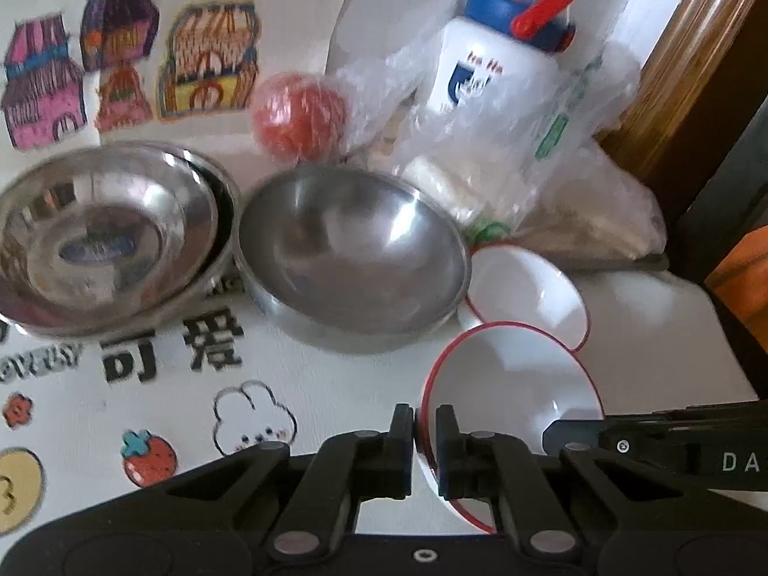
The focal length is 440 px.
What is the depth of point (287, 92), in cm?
27.0
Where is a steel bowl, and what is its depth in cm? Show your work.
Position in the image: (354, 253)
Edge pixels: (238, 229), (466, 291)
Apparent span = sqrt((466 - 238)**2 + (291 - 229)**2) = 236 px
Actual span ~ 11.8 cm
Depth = focal length * actual span / apparent span = 440 * 11.8 / 236 = 22.0 cm
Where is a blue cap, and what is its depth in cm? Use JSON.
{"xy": [496, 9], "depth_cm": 28.5}
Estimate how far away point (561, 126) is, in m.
0.258
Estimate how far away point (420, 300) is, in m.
0.217
